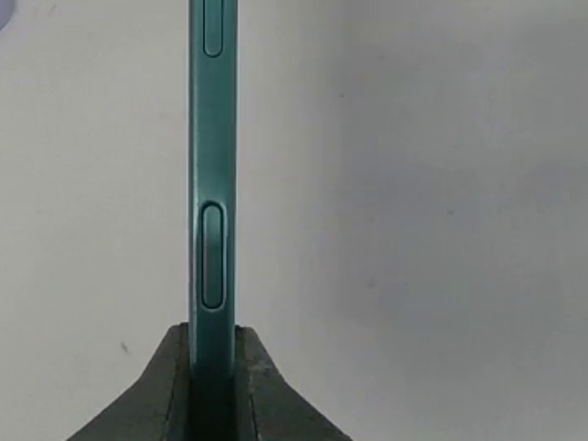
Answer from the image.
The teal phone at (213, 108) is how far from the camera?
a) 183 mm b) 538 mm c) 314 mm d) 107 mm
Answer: d
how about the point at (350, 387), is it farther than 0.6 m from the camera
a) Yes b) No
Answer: b
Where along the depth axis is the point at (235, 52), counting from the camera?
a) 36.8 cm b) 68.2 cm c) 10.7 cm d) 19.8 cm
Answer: c
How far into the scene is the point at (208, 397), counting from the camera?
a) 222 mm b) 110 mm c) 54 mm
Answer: b
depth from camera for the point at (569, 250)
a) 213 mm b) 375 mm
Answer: a
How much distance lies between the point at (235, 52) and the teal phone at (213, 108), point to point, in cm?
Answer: 1.0 cm
